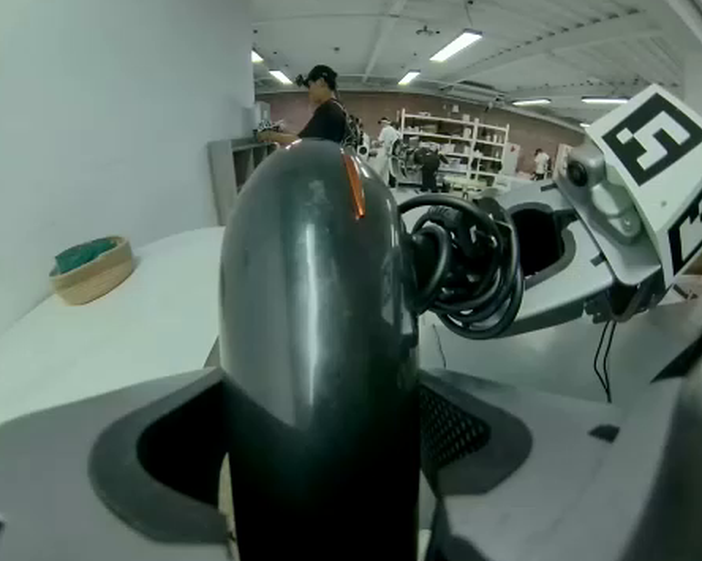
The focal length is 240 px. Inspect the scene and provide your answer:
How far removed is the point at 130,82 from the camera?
1.464 ft

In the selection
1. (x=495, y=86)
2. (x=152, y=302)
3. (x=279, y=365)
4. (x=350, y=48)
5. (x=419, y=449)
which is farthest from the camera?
(x=495, y=86)

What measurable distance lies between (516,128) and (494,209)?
695.4 cm

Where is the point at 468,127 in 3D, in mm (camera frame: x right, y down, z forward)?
(2824, -3409, 4663)

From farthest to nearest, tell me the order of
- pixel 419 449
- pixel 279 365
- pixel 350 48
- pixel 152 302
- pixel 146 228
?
pixel 350 48 > pixel 146 228 > pixel 152 302 > pixel 419 449 > pixel 279 365

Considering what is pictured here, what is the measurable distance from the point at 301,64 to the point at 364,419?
5406 millimetres

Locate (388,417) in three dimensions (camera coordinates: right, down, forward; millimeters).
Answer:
(16, 55, 91)

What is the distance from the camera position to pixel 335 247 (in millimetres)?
87

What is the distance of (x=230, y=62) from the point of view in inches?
42.74

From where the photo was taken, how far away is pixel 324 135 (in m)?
1.51

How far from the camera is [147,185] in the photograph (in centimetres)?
68.3

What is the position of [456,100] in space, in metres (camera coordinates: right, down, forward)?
(2.577, -4.034, 4.488)

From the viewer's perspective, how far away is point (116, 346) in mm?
281

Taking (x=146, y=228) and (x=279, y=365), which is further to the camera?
(x=146, y=228)

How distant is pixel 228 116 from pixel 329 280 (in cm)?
178.9

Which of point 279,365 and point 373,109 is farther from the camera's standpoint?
point 373,109

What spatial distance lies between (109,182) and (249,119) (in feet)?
4.88

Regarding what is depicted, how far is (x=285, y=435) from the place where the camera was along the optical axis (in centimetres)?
7.8

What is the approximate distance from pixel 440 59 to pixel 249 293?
507.1 centimetres

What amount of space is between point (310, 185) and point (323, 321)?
5.4cm

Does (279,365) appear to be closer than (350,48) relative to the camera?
Yes

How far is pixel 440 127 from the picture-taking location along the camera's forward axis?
4715mm

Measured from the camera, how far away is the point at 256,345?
82mm
